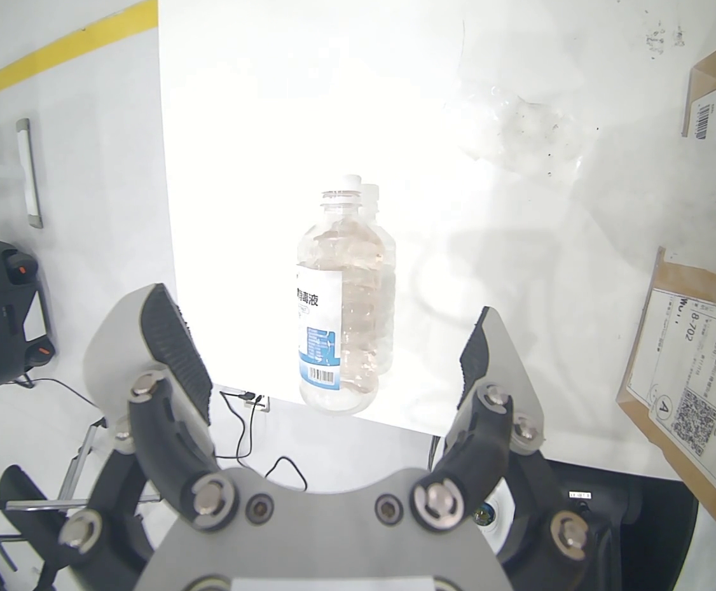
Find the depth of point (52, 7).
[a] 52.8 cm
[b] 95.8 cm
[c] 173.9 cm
[b]
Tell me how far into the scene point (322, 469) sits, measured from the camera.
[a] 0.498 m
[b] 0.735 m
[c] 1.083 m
[c]
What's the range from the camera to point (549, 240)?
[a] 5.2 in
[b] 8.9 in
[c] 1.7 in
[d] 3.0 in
[b]
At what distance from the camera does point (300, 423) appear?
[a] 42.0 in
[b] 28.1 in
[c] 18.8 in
[a]
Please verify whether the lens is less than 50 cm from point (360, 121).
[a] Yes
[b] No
[a]
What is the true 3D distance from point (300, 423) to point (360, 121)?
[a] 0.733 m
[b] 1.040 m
[b]
